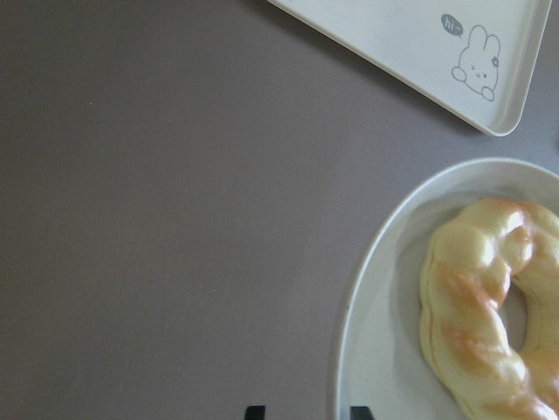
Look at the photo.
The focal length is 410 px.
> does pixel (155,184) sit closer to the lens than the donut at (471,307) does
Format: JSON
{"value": false}
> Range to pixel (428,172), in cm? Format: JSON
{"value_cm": 37.2}
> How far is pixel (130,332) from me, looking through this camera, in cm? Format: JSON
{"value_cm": 27.1}
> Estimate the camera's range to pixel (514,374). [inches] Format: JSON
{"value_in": 6.6}
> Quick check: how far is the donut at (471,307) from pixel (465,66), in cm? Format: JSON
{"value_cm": 29.6}
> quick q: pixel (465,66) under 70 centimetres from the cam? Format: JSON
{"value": true}
